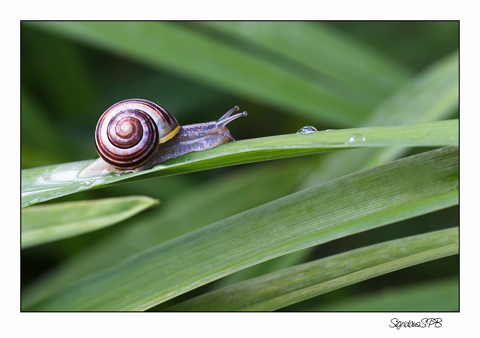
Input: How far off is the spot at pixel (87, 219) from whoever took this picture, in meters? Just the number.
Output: 0.133
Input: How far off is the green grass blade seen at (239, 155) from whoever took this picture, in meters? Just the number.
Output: 0.106
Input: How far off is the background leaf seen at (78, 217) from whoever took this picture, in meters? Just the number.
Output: 0.134
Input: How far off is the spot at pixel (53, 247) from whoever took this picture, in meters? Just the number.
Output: 0.183
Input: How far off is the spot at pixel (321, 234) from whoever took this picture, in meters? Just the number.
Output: 0.102
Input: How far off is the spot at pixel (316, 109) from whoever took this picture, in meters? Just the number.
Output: 0.182
